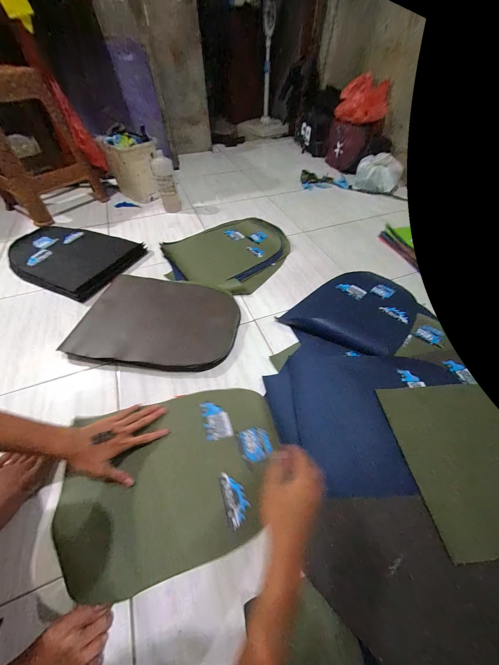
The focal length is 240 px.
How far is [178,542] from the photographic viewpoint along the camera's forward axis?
0.414 meters

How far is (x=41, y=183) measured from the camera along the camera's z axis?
1.081m

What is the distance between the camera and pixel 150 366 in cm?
59.9

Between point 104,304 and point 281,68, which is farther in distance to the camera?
point 281,68

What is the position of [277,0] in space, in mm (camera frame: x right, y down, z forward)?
(162, -1904, 1391)

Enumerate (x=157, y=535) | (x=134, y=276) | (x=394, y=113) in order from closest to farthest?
(x=157, y=535) → (x=134, y=276) → (x=394, y=113)

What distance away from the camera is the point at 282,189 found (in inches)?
51.37

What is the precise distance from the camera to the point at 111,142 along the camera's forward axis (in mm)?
998

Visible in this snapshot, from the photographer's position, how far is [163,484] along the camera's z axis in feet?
1.556

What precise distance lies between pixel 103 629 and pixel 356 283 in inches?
36.69

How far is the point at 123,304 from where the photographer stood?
714mm

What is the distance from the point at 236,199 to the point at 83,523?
127.6cm

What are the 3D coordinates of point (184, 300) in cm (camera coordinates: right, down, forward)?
(-19.3, -9.6, 72.3)

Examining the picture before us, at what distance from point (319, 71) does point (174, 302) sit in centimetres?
184.5

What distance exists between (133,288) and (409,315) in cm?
83.8

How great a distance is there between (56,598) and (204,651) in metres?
0.239

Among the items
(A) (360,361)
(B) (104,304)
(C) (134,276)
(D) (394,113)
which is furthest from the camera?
(D) (394,113)

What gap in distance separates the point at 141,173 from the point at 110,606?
133.9 cm

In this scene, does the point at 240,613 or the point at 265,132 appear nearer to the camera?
the point at 240,613

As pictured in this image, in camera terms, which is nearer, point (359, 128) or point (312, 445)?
point (312, 445)

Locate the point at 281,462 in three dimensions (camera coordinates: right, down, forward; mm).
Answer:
(53, 216, 402)

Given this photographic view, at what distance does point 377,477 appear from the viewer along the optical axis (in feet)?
1.551

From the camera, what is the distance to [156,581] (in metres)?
0.377
